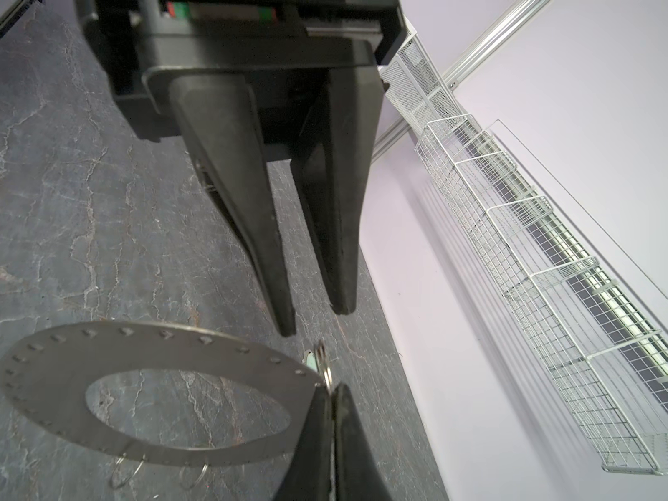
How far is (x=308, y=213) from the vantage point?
117 millimetres

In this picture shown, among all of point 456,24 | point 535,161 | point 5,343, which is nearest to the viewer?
point 5,343

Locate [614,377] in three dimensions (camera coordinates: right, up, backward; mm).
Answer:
(421, -178, -435)

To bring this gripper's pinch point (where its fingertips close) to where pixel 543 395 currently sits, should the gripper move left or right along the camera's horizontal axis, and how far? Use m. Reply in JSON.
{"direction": "right", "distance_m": 0.361}

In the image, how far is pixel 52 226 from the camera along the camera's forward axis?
0.28 meters

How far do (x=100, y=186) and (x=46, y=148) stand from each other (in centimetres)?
6.1

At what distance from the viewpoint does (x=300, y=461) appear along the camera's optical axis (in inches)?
2.66

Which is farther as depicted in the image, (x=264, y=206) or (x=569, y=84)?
(x=569, y=84)

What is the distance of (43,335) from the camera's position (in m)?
0.09

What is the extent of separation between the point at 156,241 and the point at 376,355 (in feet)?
1.44

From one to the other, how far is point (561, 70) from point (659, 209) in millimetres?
326

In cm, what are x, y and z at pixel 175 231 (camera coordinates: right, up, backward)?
(-21.7, 2.5, -37.9)

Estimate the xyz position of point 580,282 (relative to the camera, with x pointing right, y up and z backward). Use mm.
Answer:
(406, -49, -473)

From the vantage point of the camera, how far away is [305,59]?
0.08 metres

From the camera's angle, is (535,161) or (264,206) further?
(535,161)

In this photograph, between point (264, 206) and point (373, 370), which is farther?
point (373, 370)

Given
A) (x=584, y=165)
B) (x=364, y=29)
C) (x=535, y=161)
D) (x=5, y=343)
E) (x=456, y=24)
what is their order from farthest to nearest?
(x=456, y=24)
(x=535, y=161)
(x=584, y=165)
(x=5, y=343)
(x=364, y=29)

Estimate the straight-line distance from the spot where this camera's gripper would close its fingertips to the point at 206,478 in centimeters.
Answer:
25.7

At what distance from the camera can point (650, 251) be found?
0.44 m

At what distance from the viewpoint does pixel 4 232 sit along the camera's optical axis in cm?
24.5

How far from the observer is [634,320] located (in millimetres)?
423

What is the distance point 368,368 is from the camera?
53.7 cm

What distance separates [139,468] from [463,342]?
0.56 m

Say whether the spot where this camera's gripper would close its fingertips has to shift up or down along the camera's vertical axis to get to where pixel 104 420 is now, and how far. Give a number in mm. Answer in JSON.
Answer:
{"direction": "down", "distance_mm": 84}

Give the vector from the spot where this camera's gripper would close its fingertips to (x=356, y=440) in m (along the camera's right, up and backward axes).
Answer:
(0.007, 0.003, 0.024)

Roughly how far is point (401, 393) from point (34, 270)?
573mm

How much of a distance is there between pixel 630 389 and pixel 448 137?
553mm
